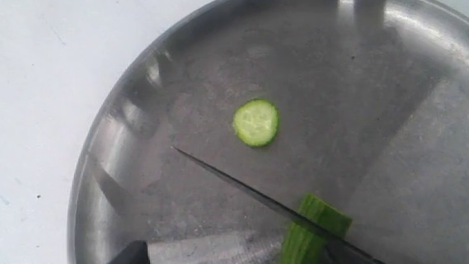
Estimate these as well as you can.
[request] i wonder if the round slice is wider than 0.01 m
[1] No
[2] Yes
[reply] [2]
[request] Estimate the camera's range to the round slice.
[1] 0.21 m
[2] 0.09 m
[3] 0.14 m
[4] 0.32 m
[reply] [1]
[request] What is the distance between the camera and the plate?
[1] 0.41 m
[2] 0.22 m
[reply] [2]
